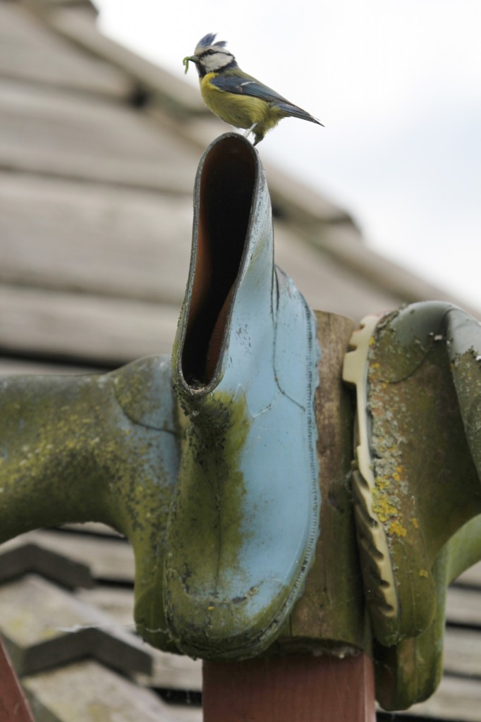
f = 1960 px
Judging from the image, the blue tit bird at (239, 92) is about 0.1 metres long.
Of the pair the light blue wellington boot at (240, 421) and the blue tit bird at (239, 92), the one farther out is the blue tit bird.
